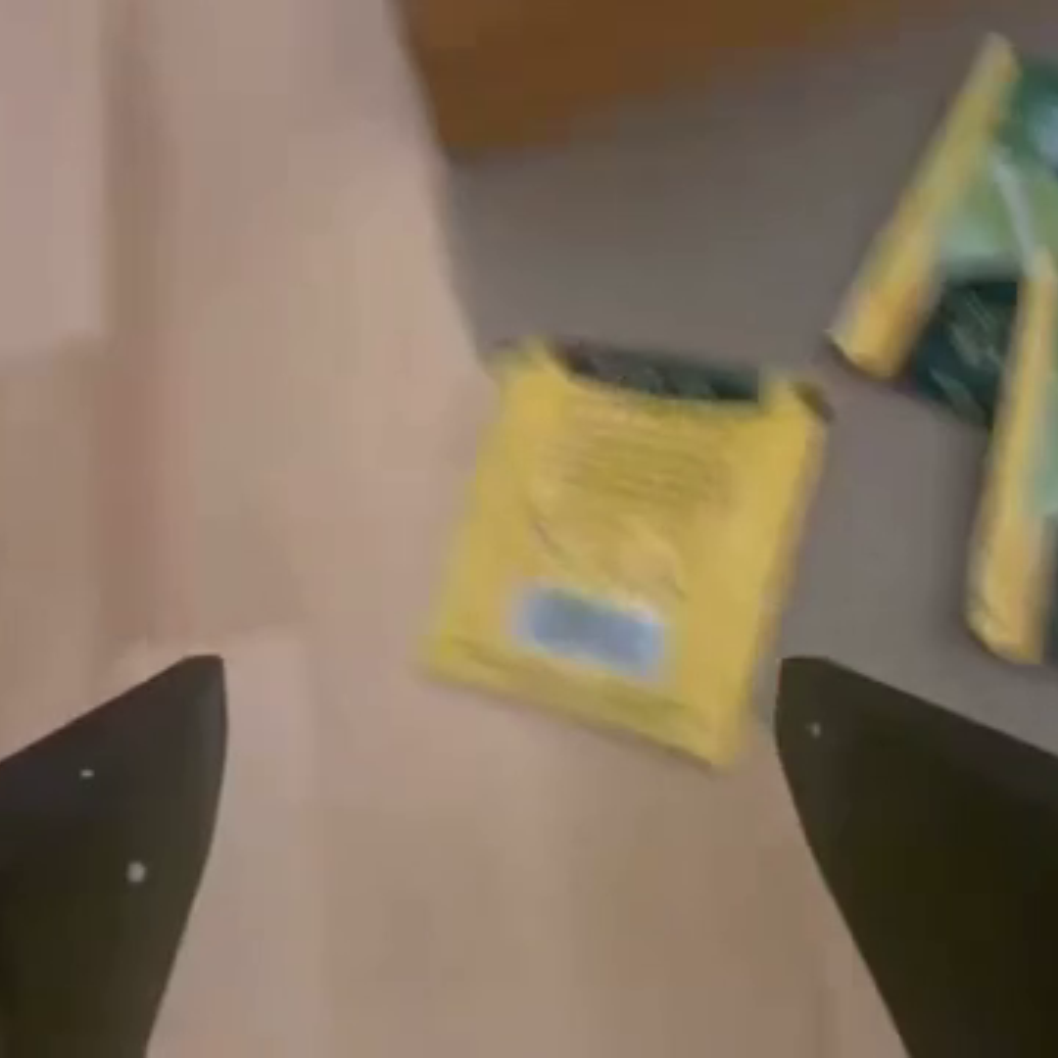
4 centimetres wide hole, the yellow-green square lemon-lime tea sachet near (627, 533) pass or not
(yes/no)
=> no
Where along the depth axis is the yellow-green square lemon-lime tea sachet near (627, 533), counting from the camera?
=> Roughly 18.7 centimetres.
